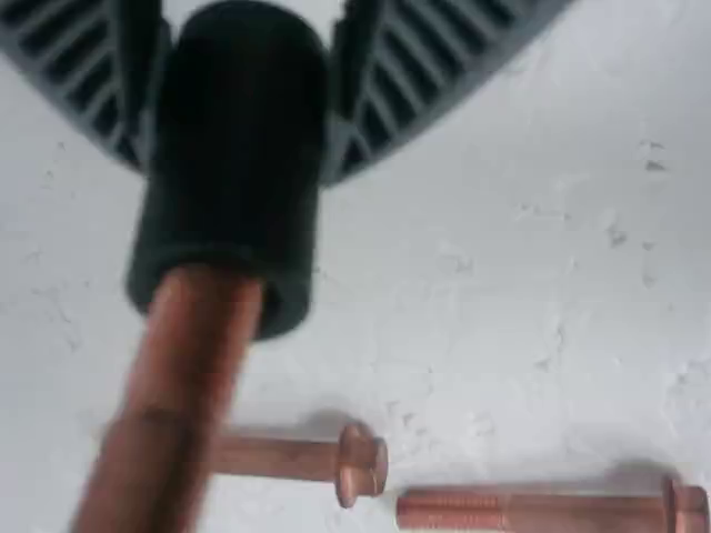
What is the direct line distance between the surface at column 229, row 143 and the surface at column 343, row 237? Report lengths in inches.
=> About 7.3 in.
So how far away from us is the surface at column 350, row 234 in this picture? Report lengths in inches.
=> About 9.8 in.
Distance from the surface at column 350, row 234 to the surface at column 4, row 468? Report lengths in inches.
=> About 6.9 in.
